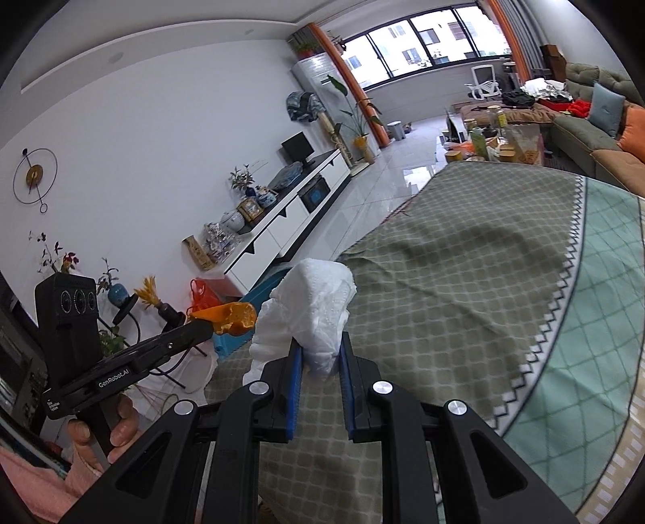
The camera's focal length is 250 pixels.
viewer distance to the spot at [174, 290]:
1.47 metres
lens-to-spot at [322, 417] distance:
0.15 metres
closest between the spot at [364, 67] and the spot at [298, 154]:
the spot at [298, 154]
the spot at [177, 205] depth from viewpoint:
1.51 metres
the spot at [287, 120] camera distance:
2.38 metres
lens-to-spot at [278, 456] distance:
0.14 metres
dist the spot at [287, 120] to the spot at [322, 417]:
2.93 metres
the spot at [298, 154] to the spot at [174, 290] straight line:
1.83 metres
